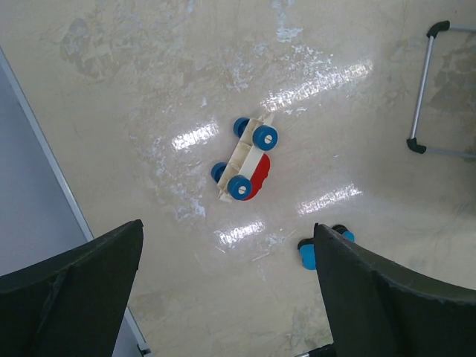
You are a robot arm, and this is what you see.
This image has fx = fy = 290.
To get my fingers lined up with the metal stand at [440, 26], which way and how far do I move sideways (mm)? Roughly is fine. 251 right
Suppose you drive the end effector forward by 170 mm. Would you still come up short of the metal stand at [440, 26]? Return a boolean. true
